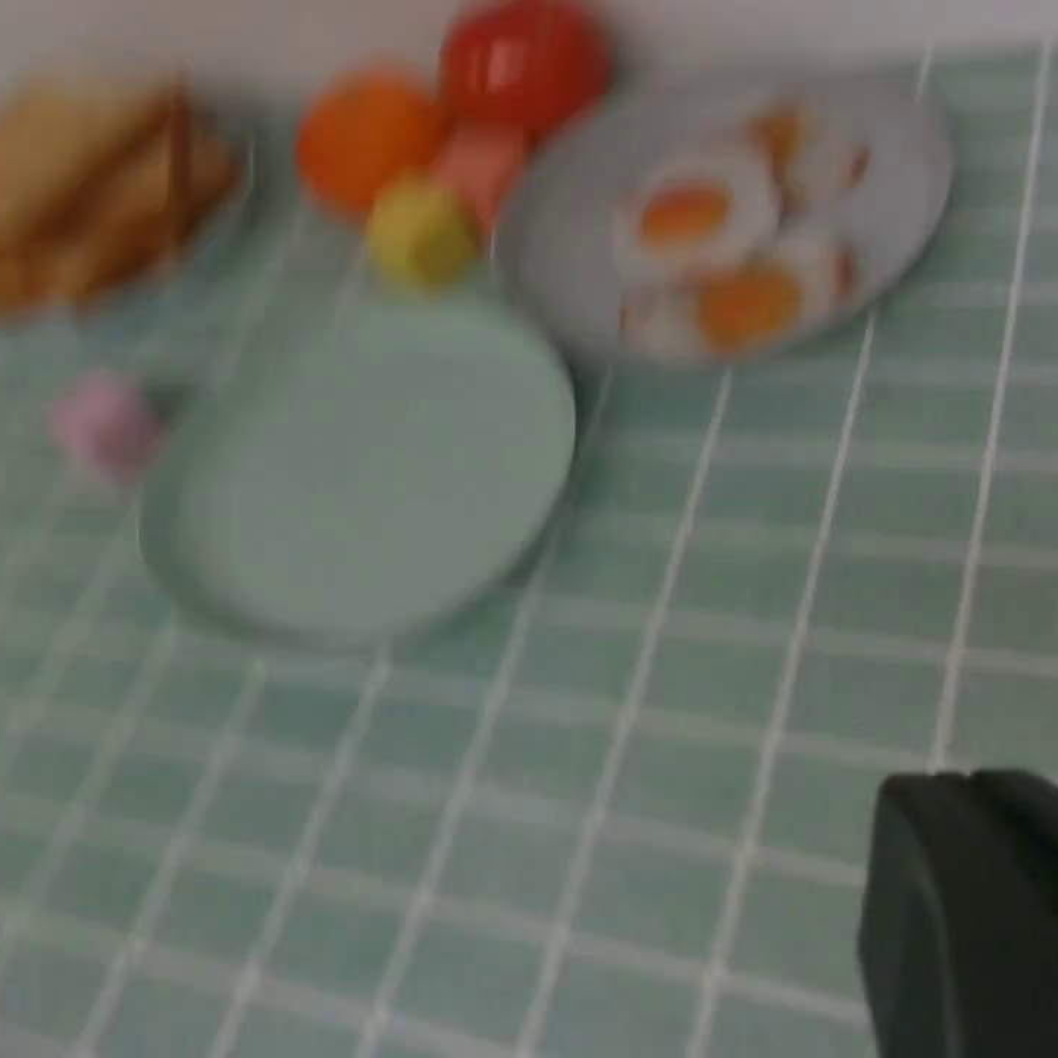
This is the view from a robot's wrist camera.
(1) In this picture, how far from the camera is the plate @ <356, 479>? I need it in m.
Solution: 0.531 meters
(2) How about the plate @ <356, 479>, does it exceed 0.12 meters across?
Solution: yes
